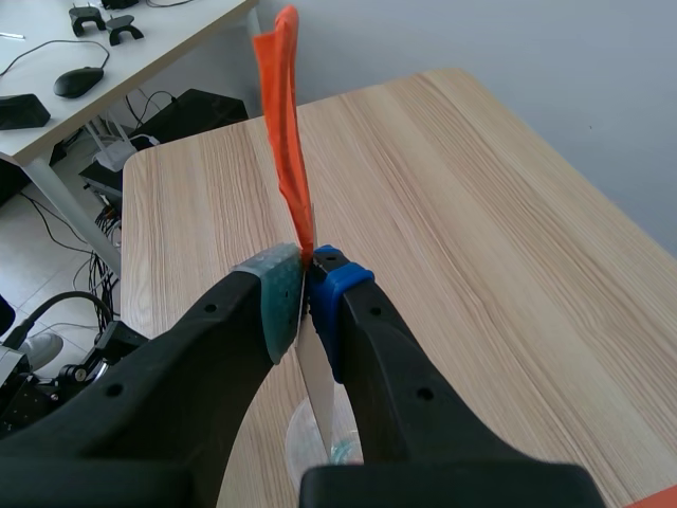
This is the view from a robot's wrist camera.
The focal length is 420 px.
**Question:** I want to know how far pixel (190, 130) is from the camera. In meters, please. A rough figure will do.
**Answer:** I'd estimate 1.16 m.

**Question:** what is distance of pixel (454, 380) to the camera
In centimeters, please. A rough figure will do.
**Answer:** It's about 39 cm away.

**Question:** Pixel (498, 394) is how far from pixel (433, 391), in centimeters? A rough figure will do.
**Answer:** roughly 35 cm

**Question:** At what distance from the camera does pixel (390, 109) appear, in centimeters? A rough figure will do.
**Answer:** It's about 68 cm away.

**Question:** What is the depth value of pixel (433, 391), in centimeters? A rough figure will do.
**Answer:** Its depth is about 7 cm.

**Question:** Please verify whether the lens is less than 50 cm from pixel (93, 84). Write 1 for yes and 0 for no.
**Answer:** 0

